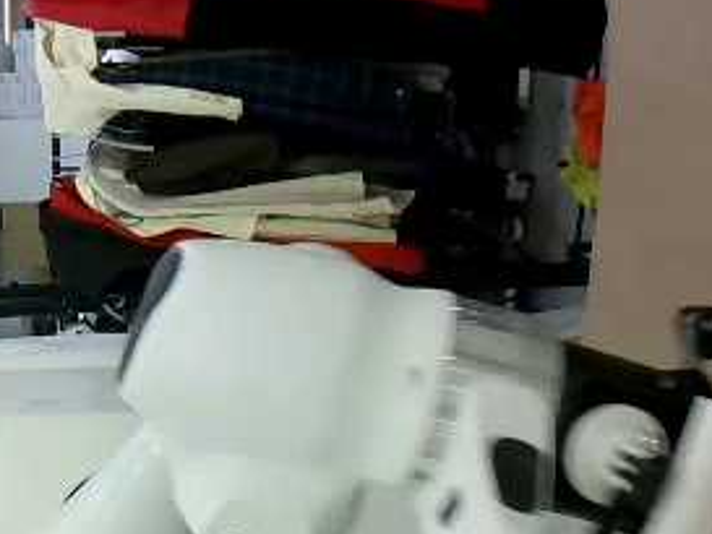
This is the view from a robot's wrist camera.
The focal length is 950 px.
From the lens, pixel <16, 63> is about 21.0 ft away.
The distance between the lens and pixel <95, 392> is 6.3 ft.
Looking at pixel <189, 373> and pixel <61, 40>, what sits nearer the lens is pixel <189, 373>.
